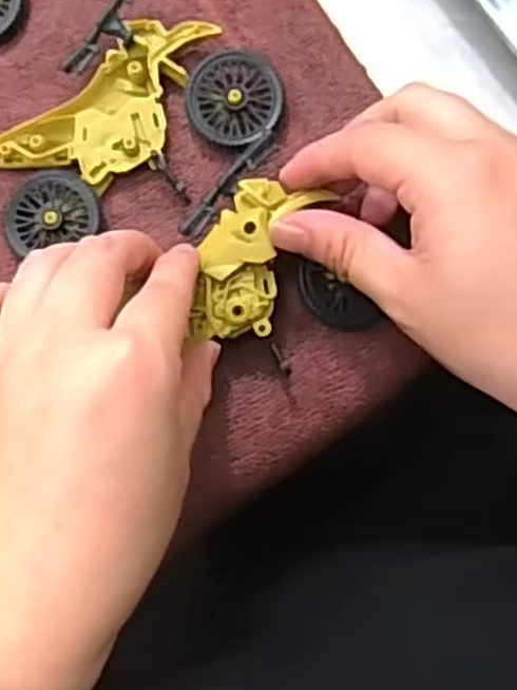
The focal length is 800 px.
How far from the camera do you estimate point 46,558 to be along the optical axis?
0.687 ft

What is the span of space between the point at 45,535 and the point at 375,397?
0.15 metres

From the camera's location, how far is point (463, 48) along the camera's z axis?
333 millimetres

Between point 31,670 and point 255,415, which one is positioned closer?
point 31,670

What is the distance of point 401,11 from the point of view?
33.7cm

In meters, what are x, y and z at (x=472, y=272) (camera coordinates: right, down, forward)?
(0.063, -0.021, 0.240)

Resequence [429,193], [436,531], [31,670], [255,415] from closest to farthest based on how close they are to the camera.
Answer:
[31,670], [429,193], [255,415], [436,531]

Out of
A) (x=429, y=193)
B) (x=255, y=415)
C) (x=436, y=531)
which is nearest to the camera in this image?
(x=429, y=193)

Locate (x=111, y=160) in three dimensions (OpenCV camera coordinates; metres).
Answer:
(-0.058, -0.071, 0.310)

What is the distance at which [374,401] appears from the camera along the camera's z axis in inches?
12.32

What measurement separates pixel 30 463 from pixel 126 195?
13.6cm

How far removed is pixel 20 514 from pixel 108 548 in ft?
0.09

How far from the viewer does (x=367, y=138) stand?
10.26 inches

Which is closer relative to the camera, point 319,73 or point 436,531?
point 319,73

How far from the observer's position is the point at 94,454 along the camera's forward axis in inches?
8.38

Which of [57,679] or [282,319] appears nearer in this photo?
[57,679]

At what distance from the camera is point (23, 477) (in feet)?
0.71

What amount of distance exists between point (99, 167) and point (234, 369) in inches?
3.73

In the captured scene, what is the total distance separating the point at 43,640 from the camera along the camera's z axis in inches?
8.11

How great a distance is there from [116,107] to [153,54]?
25 millimetres

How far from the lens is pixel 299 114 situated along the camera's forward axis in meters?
0.33

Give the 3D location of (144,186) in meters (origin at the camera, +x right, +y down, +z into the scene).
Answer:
(-0.046, -0.063, 0.317)
